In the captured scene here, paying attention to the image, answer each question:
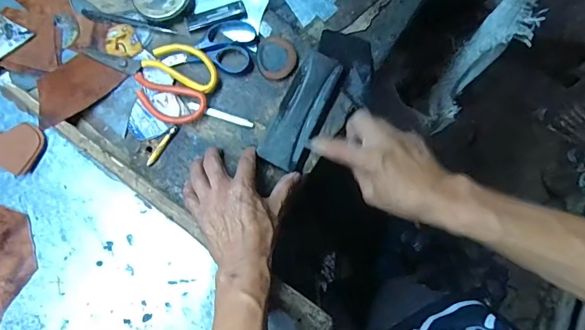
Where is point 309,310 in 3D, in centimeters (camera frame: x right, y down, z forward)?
(1.8, 15.5, 42.8)

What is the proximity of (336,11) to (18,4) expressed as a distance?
435 mm

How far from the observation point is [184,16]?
1.686ft

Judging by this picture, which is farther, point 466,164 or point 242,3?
point 466,164

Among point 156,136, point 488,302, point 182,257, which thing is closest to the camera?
point 182,257

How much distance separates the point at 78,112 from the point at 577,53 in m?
1.60

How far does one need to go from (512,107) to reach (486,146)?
0.594 feet

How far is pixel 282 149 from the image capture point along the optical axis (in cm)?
47.7

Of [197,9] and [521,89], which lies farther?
[521,89]

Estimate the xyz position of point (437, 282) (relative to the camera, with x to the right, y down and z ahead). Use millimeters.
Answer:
(466, 378, 1320)

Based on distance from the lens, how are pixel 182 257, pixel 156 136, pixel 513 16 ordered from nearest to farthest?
pixel 182 257 → pixel 156 136 → pixel 513 16

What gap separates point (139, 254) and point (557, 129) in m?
1.37

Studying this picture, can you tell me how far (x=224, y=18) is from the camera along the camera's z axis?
510 mm

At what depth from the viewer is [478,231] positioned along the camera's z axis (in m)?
0.38

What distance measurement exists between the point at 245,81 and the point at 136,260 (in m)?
0.25

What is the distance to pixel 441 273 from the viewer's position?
1321 mm

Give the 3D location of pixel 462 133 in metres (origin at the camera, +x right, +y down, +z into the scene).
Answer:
(0.604, -0.114, 1.444)

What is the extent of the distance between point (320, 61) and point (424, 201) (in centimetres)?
21.4

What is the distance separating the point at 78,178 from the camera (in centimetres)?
46.5

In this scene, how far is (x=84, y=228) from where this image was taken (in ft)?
1.49

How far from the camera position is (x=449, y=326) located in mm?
509

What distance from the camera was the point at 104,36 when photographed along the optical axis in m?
0.51

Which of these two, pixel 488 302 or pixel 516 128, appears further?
pixel 516 128
